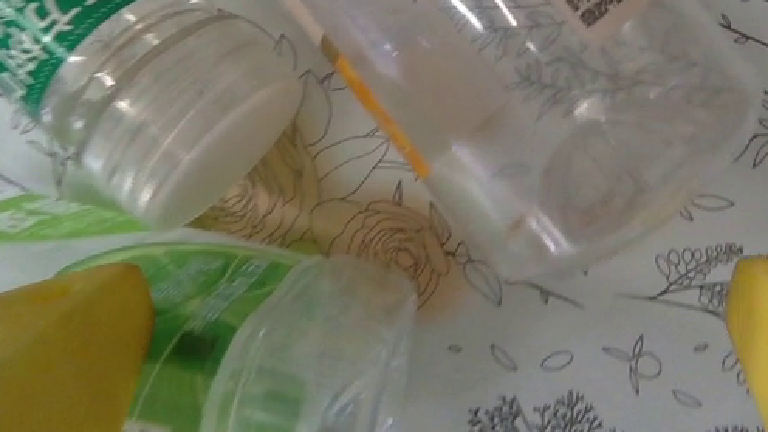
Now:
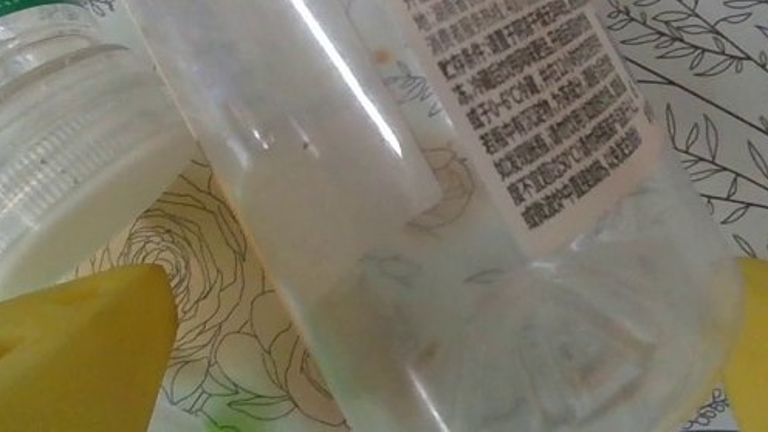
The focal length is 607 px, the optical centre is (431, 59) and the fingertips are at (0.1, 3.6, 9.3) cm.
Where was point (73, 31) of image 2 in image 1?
[196, 6]
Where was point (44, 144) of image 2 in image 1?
[187, 92]
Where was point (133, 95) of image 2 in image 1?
[243, 52]
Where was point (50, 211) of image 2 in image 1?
[197, 144]
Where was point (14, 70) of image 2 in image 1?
[159, 35]
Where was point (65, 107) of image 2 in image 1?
[199, 62]
